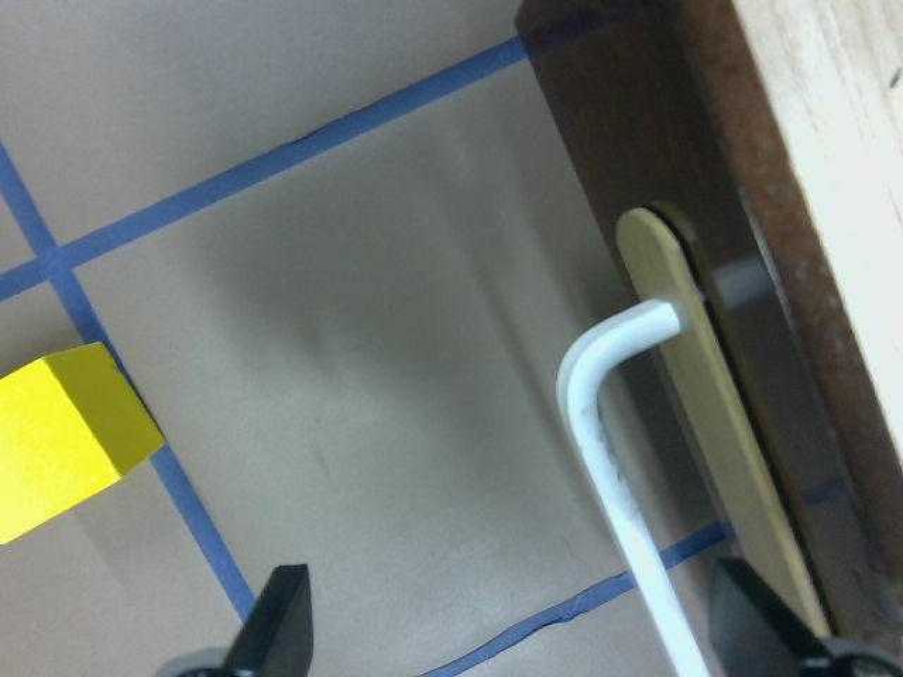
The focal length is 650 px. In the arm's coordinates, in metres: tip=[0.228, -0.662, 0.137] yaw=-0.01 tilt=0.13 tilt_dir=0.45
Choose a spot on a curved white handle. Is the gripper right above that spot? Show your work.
Curved white handle: at (651, 323)
Spot straight below the gripper: (450, 451)
Error right in the image ≈ 0.033 m
Error up in the image ≈ 0.061 m
Image right, in the arm's axes = (cos(yaw), sin(yaw)) = (cos(-0.01), sin(-0.01)) = (1.000, -0.010)
Image up, in the arm's axes = (-sin(yaw), cos(yaw)) = (0.010, 1.000)
Move = error right * image right + error up * image up = 0.033 * (1.000, -0.010) + 0.061 * (0.010, 1.000) = (0.034, 0.061) m
Target = tip + move = (0.228, -0.662) + (0.034, 0.061) = (0.262, -0.601) m
Distance to move = sqrt(0.034^2 + 0.061^2) = 0.070 m
Lined up (within 0.02 m)? 0.070 >= 0.02, so no
